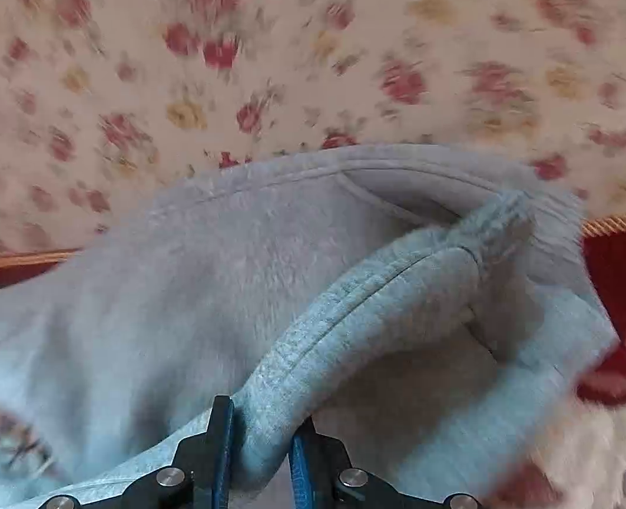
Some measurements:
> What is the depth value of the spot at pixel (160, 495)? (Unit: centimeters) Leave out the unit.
5.8
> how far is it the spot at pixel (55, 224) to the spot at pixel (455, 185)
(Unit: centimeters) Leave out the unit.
34.1
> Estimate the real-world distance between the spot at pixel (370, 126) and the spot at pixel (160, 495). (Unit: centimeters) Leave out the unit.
23.1
